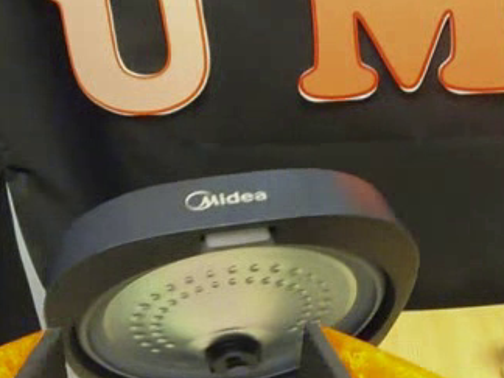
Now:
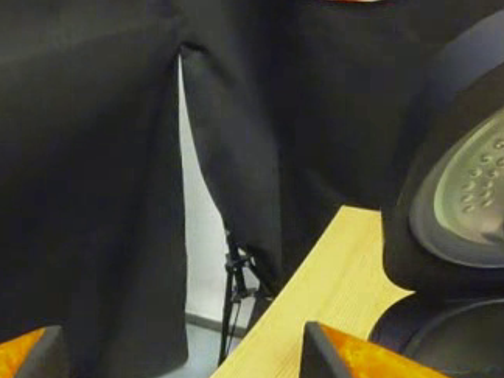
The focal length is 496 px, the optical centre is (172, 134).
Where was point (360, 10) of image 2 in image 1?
[157, 123]
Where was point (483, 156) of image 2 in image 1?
[127, 320]
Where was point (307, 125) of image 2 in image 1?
hidden
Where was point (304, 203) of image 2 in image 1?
hidden
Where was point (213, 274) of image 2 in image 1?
hidden
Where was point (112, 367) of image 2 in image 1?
out of view
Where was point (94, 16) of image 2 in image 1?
out of view
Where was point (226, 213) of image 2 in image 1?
hidden
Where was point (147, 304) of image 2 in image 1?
out of view
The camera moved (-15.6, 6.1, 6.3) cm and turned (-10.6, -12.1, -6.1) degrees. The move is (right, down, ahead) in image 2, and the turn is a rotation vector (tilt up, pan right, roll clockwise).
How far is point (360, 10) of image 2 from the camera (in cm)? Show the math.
In image 1: (157, 123)
Lens distortion: too large to triangulate
Depth ≈ 79.2 cm
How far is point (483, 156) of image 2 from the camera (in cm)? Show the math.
In image 1: (127, 320)
Lens distortion: too large to triangulate
Depth ≈ 25.7 cm
